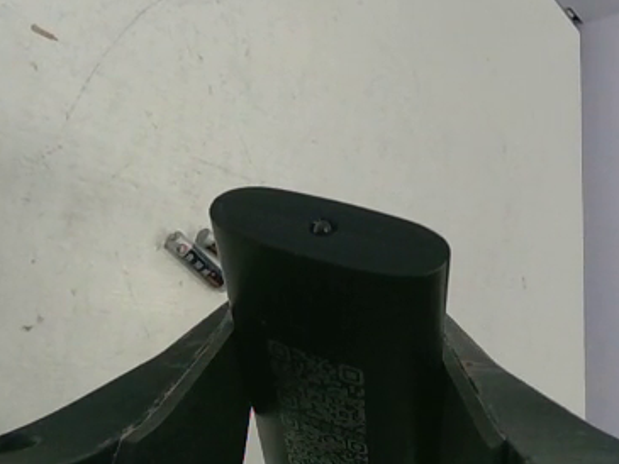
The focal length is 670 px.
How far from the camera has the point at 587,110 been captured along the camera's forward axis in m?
0.907

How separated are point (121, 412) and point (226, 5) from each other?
0.347m

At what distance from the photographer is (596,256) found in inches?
33.52

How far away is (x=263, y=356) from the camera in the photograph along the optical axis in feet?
0.402

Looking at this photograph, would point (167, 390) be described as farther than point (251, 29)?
No

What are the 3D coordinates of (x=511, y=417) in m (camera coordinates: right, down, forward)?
(0.026, 0.024, 0.083)

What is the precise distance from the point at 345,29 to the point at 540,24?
409 mm

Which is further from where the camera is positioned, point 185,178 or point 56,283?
point 185,178

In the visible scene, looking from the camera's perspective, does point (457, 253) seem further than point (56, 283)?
Yes

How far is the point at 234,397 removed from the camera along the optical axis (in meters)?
0.130

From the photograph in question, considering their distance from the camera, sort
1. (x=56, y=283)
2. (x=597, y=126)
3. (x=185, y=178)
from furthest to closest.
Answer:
1. (x=597, y=126)
2. (x=185, y=178)
3. (x=56, y=283)

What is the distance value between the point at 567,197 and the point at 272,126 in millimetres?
517

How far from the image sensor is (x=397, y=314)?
102 millimetres

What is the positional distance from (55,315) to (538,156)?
59.0 centimetres

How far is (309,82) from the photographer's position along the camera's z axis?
0.448 m

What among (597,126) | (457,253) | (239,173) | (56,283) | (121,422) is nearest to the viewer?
(121,422)

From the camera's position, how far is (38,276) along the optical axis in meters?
0.297

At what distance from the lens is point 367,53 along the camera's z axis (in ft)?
1.652

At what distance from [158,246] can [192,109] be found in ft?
0.261

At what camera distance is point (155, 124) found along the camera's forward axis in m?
0.351

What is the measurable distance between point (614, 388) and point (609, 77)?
1.394ft

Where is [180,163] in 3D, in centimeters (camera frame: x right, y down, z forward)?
(-6.8, -3.6, 36.1)

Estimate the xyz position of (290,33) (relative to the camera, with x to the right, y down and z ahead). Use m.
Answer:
(-0.012, -0.130, 0.439)
